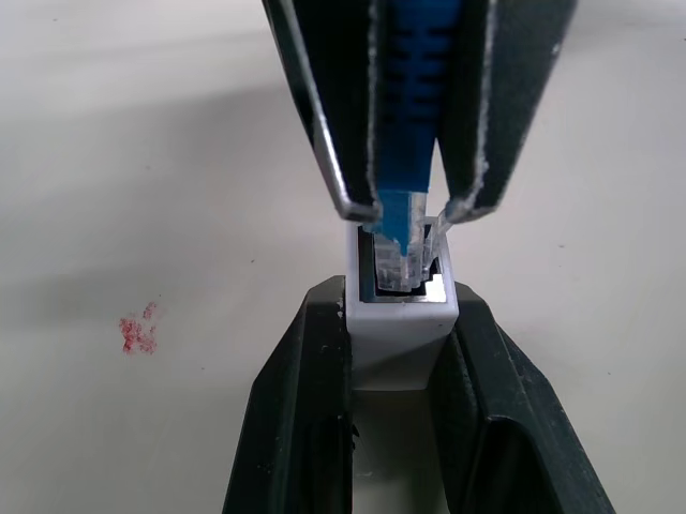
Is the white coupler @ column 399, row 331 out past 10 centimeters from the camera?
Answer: No.
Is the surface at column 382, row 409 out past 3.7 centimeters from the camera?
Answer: Yes.
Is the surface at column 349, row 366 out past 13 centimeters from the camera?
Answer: No.
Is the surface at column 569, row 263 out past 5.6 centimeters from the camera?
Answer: Yes.
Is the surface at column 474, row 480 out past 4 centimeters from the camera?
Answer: Yes.
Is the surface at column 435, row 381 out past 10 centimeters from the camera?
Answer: No.
